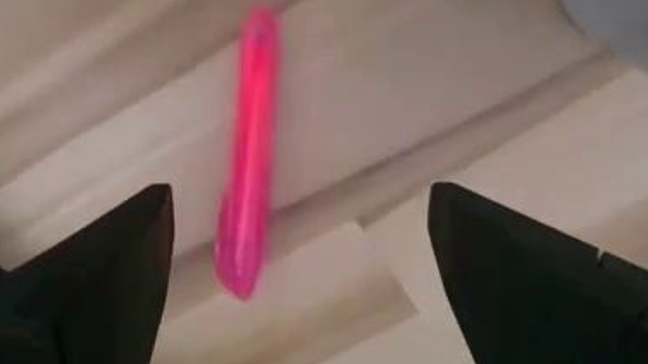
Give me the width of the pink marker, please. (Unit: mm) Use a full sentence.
A gripper closing on the pink marker needs an opening of about 13 millimeters.
